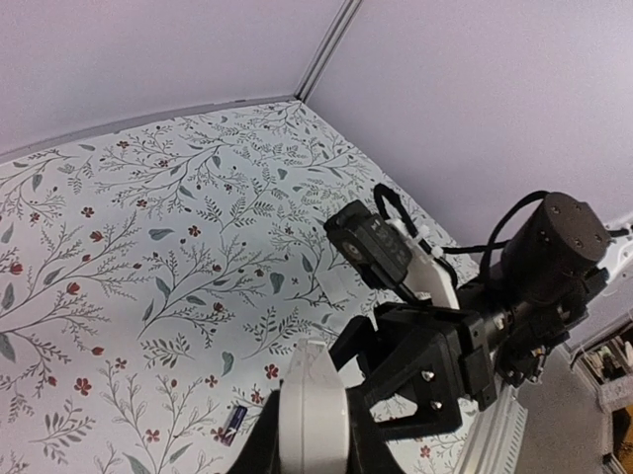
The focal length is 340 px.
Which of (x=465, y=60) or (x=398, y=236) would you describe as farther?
(x=465, y=60)

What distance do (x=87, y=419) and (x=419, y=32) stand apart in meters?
0.87

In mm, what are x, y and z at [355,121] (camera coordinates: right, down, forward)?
(106, -283, 823)

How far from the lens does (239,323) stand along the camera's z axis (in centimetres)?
36.5

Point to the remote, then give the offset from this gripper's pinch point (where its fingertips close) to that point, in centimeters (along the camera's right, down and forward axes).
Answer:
[233,424], offset (-7.7, 13.2, 19.0)

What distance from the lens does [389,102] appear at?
75.2 centimetres

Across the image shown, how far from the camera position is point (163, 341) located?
30.9 cm

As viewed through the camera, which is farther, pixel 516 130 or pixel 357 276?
pixel 516 130

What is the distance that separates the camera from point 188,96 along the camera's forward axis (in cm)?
58.2

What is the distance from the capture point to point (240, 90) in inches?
27.31

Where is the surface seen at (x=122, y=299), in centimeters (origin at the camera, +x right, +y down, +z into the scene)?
(-20.2, 7.0, 31.4)

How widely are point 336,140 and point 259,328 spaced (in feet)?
1.71

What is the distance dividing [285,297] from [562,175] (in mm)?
615

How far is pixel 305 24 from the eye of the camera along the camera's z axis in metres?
0.66

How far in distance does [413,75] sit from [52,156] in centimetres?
72.3

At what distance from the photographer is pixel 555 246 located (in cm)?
16.5

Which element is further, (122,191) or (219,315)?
(122,191)

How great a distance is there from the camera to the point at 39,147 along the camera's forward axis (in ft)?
1.19
